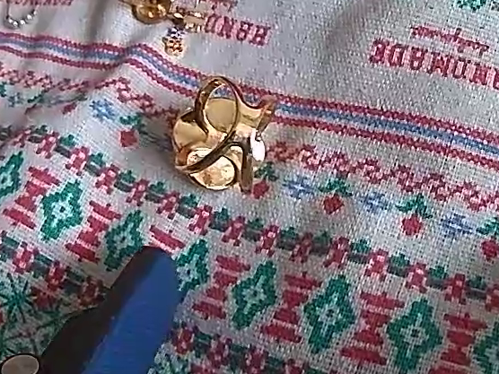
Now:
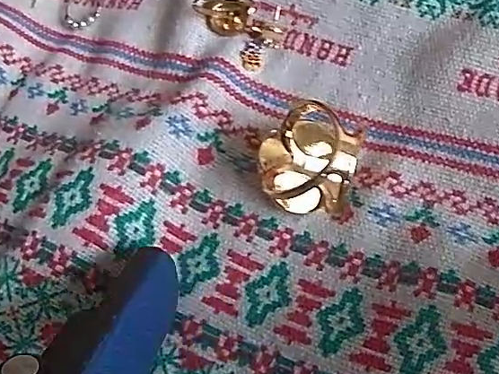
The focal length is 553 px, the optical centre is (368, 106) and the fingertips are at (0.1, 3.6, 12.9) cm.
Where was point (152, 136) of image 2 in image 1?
[76, 120]
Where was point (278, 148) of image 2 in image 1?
[194, 127]
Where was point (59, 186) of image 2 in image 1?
out of view
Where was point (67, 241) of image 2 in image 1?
out of view
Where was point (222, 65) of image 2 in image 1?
[145, 51]
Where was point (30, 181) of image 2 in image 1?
out of view
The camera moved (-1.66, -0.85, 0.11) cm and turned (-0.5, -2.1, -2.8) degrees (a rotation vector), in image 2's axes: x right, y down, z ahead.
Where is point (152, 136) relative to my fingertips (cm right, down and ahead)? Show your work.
Match in image 1: (76, 120)
Lens distortion: too large to triangulate
Depth ≈ 13.1 cm
Right of the camera ≈ -5.4 cm
Down from the camera ≈ 0.8 cm
From the fingertips = (right, down, depth) - fingertips = (-5.4, 0.8, 13.1) - (0.1, 3.6, 12.9) = (-5.5, -2.8, 0.2) cm
Between the fingers? no
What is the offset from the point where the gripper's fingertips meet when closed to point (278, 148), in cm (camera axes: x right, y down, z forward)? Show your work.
Match in image 1: (194, 127)
Lens distortion: too large to triangulate
Depth ≈ 13.0 cm
Right of the camera = (x - centre x) * depth / focal length = (278 - 368) * 13.0 / 553 = -2.1 cm
Down from the camera = (y - centre y) * depth / focal length = (148 - 106) * 13.0 / 553 = 1.0 cm
From the fingertips = (right, down, depth) - fingertips = (-2.1, 1.0, 13.0) - (0.1, 3.6, 12.9) = (-2.2, -2.6, 0.1) cm
Between the fingers? no
